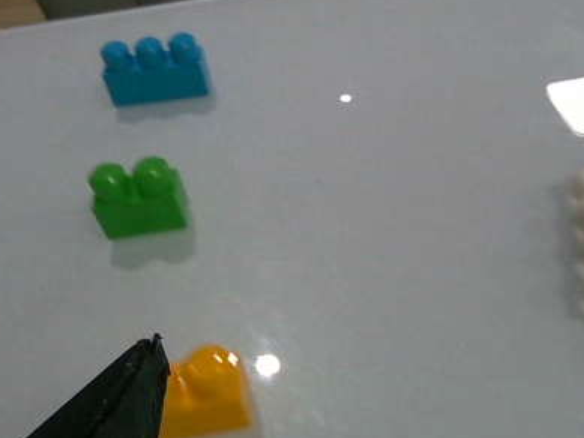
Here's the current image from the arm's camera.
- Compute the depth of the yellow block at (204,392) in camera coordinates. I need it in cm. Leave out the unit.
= 33.0
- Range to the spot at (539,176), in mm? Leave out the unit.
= 474
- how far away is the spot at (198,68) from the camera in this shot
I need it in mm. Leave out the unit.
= 578
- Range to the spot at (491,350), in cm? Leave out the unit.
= 37.6
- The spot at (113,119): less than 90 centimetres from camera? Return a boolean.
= true
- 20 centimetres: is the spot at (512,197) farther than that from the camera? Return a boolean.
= true
